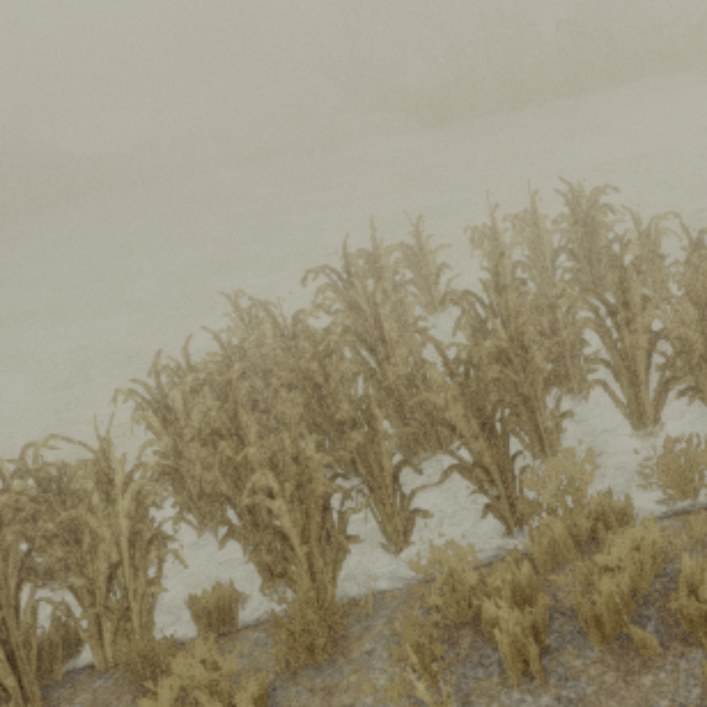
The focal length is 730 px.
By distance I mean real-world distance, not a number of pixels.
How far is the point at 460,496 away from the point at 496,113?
24042 millimetres

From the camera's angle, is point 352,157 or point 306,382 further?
point 352,157

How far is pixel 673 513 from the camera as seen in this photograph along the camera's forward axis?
567 cm

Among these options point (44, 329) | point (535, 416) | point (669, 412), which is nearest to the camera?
point (535, 416)

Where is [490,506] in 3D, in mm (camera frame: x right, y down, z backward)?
(1152, 1217, -6068)

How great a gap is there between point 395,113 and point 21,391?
20726 mm

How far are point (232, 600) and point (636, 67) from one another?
26.0 m

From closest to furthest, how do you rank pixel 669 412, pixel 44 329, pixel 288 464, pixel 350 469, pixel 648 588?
pixel 648 588 → pixel 288 464 → pixel 669 412 → pixel 350 469 → pixel 44 329

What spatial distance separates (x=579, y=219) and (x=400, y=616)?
5933mm

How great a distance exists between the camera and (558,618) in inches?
193

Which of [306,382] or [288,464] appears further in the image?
[306,382]

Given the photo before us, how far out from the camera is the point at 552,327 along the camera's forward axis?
24.3ft

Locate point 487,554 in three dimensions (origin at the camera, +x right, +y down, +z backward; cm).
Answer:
(115, 163, -619)

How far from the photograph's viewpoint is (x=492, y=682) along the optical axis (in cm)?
468

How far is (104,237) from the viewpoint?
2904cm

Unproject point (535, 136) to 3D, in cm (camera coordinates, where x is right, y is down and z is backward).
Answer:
(582, -692, -2206)

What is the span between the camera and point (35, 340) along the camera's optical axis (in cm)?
1840

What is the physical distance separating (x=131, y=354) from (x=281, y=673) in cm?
1069

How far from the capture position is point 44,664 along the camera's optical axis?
22.1 ft

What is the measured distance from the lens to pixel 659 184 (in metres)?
14.1

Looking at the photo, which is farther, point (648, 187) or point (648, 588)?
point (648, 187)

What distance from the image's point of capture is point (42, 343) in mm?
18045

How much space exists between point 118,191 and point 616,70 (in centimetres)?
2812
